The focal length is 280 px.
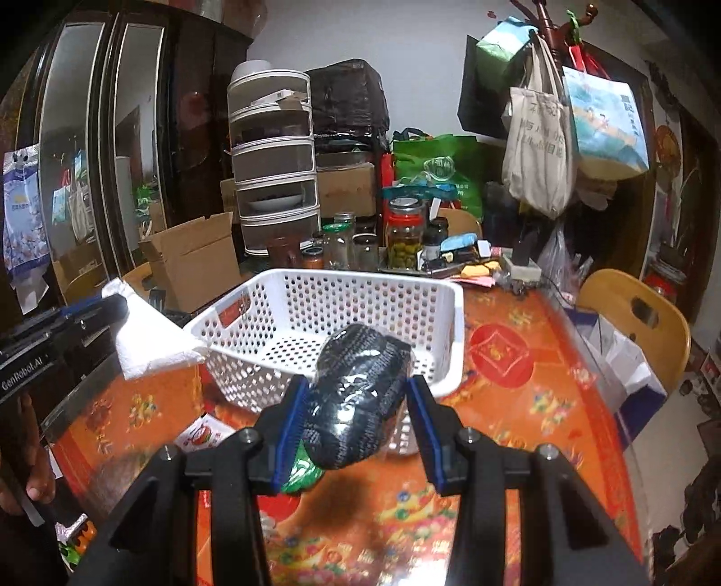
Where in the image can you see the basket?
[451,316]

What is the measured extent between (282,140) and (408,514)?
2.480ft

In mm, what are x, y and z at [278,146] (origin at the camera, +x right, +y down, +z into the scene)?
(-196, -404, 584)

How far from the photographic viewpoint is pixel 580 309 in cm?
54.0

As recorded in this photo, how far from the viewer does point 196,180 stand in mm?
981

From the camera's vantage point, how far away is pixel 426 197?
103.1 cm

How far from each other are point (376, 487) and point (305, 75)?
87.7cm

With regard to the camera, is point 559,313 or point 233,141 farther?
point 233,141

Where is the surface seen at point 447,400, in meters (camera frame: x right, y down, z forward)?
(0.116, 0.118, 0.331)

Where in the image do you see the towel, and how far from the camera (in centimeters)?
[148,342], 14.8 centimeters

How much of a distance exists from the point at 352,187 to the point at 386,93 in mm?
661

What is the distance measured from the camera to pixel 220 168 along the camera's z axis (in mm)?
1080

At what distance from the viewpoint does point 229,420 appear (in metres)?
0.317

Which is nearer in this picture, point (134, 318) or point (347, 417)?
point (347, 417)

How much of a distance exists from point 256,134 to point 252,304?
1.696ft

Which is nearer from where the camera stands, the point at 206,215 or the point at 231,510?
the point at 231,510

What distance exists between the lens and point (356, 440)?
9.7 cm

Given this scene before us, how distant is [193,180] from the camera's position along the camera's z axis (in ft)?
3.161

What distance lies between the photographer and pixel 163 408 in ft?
1.063
